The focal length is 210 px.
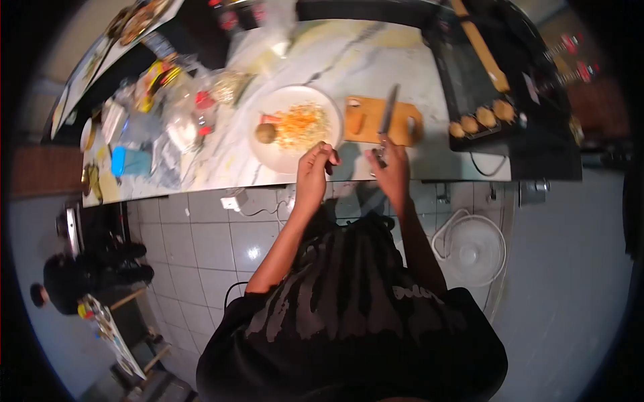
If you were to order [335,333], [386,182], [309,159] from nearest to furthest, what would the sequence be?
[335,333], [309,159], [386,182]

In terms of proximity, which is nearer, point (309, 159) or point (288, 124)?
point (309, 159)

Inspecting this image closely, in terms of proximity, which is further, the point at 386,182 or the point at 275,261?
the point at 386,182

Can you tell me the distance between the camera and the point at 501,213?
142.2 centimetres

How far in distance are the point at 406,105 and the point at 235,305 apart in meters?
0.667

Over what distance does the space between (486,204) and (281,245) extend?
1.788m

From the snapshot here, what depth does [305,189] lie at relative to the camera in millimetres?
332

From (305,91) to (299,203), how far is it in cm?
38.1

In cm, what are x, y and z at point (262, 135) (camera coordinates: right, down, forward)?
(-16.4, -18.7, 50.0)

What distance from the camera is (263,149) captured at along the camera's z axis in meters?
0.540

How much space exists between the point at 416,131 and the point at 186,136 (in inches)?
26.60

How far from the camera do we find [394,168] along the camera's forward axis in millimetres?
437

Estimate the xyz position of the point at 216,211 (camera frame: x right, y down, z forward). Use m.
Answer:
(-0.852, 0.032, 1.471)

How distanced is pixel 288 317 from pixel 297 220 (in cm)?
17.3

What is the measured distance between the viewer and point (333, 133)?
52.7cm

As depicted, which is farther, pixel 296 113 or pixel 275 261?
pixel 296 113

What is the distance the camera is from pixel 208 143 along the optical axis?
55.0cm

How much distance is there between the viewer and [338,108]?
530mm

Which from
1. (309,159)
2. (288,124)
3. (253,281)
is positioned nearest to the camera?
(309,159)

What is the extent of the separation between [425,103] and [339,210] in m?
0.987

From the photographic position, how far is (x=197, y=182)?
56.1 cm

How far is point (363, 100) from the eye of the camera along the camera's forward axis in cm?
52.4

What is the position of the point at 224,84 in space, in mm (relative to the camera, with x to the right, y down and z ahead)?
(-291, -356, 468)
